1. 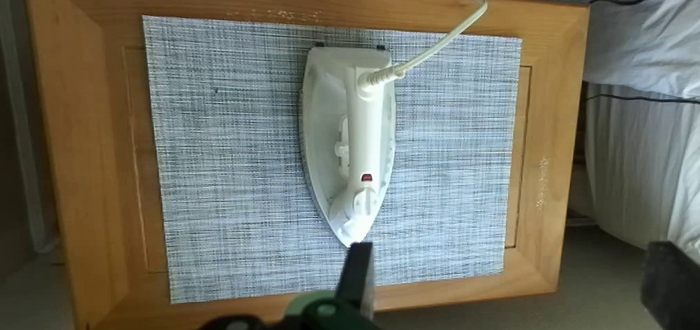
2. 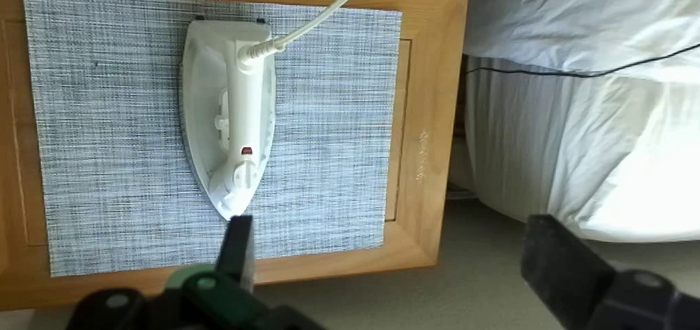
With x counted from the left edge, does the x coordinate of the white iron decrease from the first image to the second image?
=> yes
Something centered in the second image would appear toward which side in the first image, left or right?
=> right
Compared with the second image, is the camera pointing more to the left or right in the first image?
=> left
